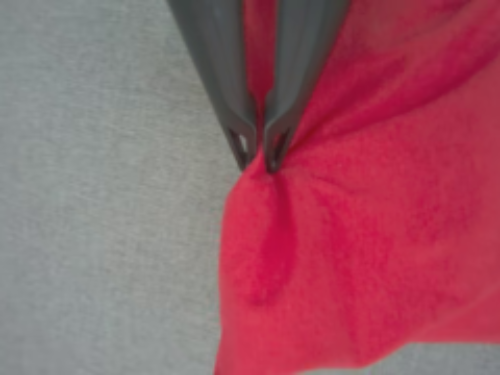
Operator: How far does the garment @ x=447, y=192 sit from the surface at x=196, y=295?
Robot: approximately 0.14 metres
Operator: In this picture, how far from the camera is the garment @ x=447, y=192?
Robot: approximately 0.11 metres
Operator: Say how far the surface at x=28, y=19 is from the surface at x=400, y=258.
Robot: approximately 0.24 metres
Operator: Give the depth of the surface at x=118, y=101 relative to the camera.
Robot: approximately 0.14 metres
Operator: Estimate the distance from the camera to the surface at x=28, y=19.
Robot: approximately 0.16 metres
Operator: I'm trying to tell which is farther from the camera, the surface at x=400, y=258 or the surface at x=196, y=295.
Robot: the surface at x=196, y=295
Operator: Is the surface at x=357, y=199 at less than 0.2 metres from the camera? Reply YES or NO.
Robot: YES
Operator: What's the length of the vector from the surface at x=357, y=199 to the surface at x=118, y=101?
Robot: approximately 0.13 metres
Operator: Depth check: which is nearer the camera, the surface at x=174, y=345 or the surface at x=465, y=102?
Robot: the surface at x=465, y=102
